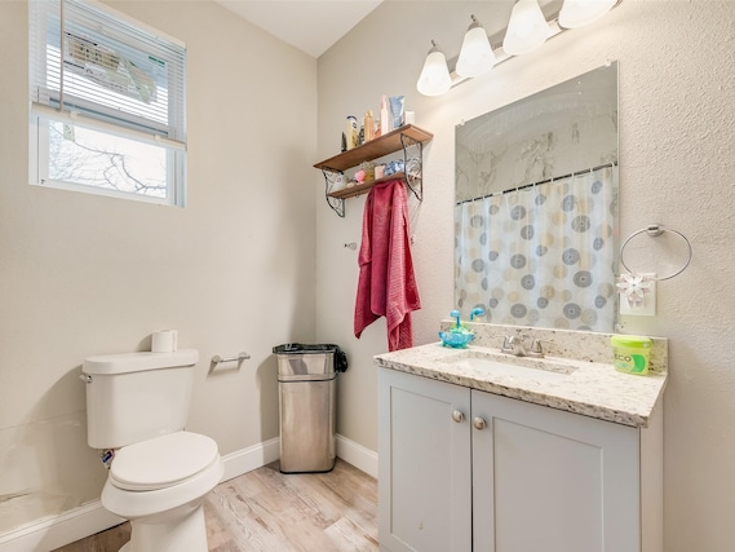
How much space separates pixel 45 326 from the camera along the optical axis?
4.58 ft

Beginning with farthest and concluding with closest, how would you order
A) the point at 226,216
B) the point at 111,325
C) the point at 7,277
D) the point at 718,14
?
the point at 226,216 > the point at 111,325 > the point at 7,277 > the point at 718,14

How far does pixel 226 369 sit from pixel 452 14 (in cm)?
216

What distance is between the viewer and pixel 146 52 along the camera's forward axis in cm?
175

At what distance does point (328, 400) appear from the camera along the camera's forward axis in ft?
6.64

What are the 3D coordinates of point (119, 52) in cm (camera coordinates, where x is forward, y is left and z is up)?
(168, 124, 112)

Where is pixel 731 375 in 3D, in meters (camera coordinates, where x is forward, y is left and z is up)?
(0.96, -1.03, -0.28)

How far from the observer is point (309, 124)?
2.34m

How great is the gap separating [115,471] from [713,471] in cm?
189

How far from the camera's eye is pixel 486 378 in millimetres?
992

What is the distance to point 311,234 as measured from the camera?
7.66 feet

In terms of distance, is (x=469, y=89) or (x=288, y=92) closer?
(x=469, y=89)

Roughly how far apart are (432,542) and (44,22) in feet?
8.50

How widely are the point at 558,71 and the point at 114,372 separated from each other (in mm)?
2120

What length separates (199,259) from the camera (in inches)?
72.0

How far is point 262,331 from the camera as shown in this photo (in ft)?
6.80

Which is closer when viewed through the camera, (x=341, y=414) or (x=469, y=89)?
(x=469, y=89)

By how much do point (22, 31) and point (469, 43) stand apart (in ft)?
5.97

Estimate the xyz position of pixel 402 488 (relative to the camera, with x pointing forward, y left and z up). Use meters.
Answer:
(1.21, -0.12, -0.76)

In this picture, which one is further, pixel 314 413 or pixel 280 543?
pixel 314 413

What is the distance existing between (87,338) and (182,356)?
400mm

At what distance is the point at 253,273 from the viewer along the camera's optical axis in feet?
6.71

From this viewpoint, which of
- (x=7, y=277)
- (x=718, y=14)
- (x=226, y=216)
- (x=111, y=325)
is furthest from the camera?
(x=226, y=216)
